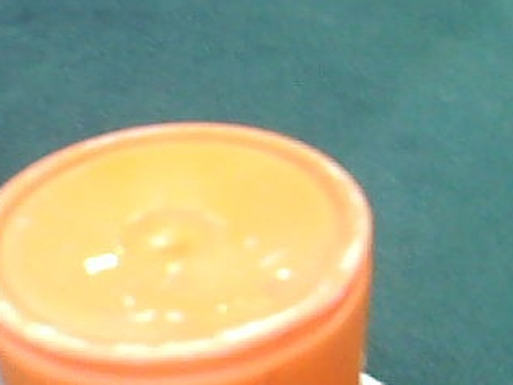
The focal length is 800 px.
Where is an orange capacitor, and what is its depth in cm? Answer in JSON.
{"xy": [172, 355], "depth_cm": 6.9}
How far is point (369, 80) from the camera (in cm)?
36.7
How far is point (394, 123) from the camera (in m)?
0.340
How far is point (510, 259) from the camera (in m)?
0.278
